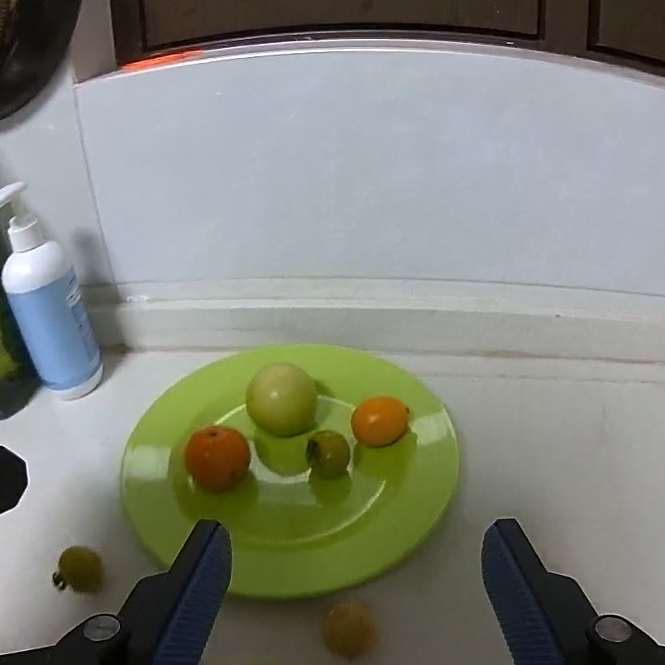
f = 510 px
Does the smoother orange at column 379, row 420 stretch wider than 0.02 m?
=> yes
